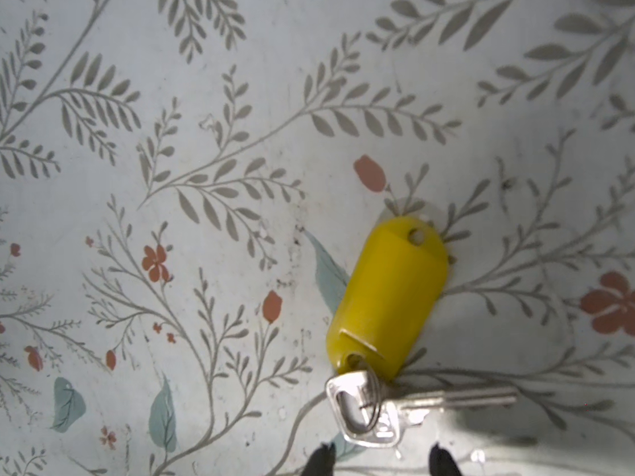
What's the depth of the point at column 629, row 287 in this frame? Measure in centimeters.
7.2 cm.
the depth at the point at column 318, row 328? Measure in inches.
4.5 in.
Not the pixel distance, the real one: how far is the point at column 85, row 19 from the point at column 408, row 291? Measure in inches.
5.1 in.
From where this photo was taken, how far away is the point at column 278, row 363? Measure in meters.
0.125 m.
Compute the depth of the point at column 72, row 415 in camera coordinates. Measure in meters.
0.190 m.
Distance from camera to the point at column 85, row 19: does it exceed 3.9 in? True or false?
True.
